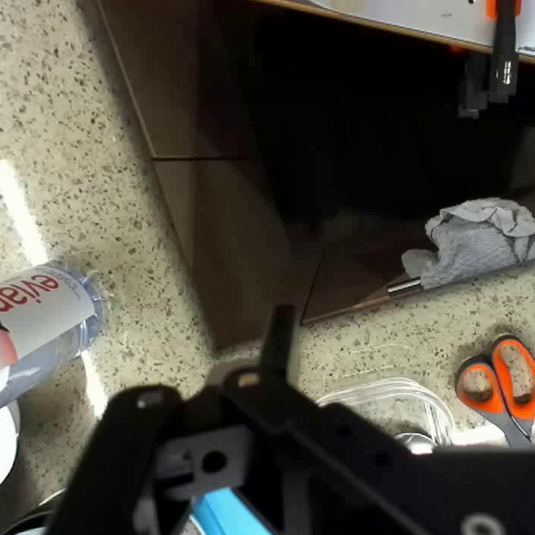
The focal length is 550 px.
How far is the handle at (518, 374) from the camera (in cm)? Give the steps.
Actual size ≈ 7.5 cm
Endpoints: (509, 336), (529, 420)
Size in pixels = √((529 - 509)² + (420 - 336)²) = 86 px
Depth = focal length · actual size / size in pixels = 550 · 7.5 / 86 = 48.0 cm
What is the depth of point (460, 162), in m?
1.209
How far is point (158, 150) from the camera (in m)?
0.493
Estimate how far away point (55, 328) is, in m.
0.381
